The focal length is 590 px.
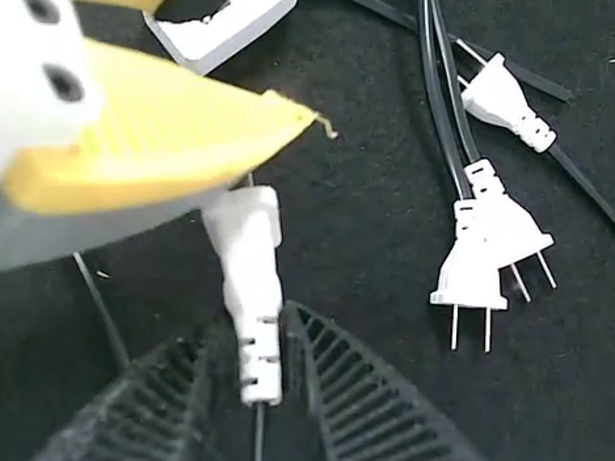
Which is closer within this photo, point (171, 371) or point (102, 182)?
point (102, 182)

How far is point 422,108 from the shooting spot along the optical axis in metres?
0.23

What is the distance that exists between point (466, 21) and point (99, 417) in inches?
8.26

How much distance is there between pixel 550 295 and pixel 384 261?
2.53 inches

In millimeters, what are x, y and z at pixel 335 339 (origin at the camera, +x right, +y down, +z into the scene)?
(5, 21, 111)

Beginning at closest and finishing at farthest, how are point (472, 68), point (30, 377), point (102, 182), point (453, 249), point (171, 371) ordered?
point (102, 182), point (171, 371), point (30, 377), point (453, 249), point (472, 68)

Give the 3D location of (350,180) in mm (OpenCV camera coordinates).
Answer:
(15, -18, 212)

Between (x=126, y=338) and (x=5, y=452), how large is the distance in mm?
44

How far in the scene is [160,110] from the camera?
0.278 ft

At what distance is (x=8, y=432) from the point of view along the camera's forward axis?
0.550 ft

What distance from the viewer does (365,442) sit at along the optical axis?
89 millimetres

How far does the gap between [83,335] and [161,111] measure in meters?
0.12

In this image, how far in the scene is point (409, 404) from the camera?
9.5 centimetres

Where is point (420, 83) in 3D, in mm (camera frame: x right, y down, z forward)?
(43, -56, 228)

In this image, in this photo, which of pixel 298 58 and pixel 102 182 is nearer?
pixel 102 182

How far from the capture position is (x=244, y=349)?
0.11 metres

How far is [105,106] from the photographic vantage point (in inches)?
3.02

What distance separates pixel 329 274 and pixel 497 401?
7.2 cm

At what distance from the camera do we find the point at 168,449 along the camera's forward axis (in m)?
0.09

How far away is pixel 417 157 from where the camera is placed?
220mm

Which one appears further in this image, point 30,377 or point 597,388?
point 597,388

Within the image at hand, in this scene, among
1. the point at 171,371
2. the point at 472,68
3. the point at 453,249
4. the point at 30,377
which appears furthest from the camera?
the point at 472,68

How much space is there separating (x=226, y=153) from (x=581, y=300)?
0.576ft
